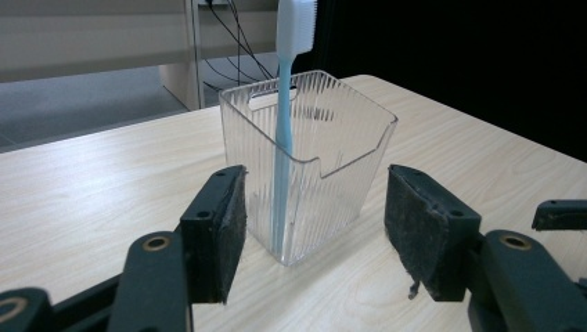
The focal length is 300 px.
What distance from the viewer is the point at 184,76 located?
4.972 feet

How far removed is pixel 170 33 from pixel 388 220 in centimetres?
140.2

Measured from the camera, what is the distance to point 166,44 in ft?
4.176

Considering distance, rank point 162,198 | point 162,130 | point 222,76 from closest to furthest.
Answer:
1. point 162,198
2. point 162,130
3. point 222,76

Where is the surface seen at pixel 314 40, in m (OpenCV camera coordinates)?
(0.096, -0.567, 1.354)

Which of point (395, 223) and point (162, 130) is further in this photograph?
point (162, 130)

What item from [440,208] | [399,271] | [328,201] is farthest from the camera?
[399,271]

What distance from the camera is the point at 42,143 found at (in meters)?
1.267

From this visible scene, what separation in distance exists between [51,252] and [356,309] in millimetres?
228

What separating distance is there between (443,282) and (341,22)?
1321mm

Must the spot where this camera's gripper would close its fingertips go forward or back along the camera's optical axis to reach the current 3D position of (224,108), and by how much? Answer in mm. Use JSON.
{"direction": "forward", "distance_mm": 97}

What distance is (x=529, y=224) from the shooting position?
0.305 m

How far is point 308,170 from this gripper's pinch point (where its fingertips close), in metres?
0.061

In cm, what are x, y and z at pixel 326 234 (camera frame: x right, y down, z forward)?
(2.7, 5.6, 24.9)

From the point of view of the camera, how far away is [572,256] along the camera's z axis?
0.902 feet

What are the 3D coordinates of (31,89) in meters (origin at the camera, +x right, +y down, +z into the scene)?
(-1.432, -0.421, 1.627)

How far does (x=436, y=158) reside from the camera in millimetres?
390

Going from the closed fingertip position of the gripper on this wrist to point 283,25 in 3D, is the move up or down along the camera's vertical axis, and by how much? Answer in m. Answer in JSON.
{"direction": "up", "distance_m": 0.070}

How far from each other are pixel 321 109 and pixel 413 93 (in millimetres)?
360

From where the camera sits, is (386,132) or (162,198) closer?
(386,132)

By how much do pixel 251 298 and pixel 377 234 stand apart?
126 millimetres

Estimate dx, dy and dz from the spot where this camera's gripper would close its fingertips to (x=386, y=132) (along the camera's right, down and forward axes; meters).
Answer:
(0.060, -0.033, 0.110)

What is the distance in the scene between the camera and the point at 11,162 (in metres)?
0.295

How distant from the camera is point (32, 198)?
261mm

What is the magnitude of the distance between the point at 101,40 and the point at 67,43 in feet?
0.355

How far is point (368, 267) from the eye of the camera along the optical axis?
0.795ft
